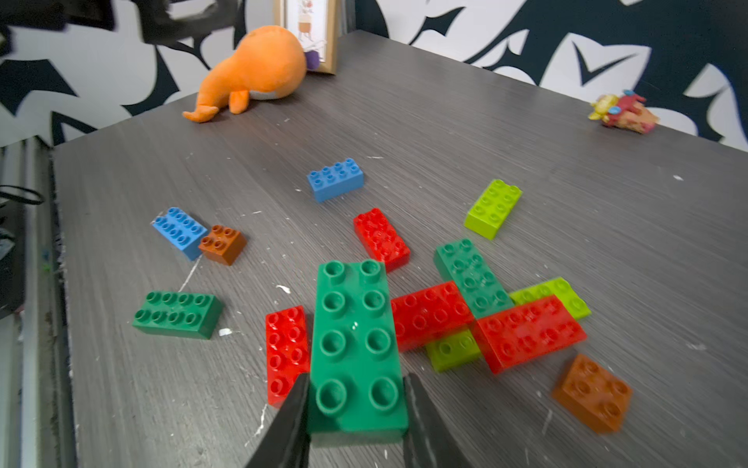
Prompt: Does reaching the pinwheel with the camera take a longer move than reaching the dark green oblong studded brick at <355, 324>?
a) yes b) no
Response: a)

Prompt: When pixel columns are numbered from the right, which object has the smaller column index, the dark green oblong studded brick at <355, 324> or the pinwheel?
a) the dark green oblong studded brick b) the pinwheel
Response: b)

Prompt: If this scene were split into depth-ordered layers for compositing, would the layer for the pinwheel sit below the layer for the dark green oblong studded brick at <355, 324>?
a) no b) yes
Response: b)

Prompt: Would a leftward swipe starting at the pinwheel, as seen by the camera, head toward the dark green oblong studded brick at <355, 324>?
a) yes b) no
Response: a)

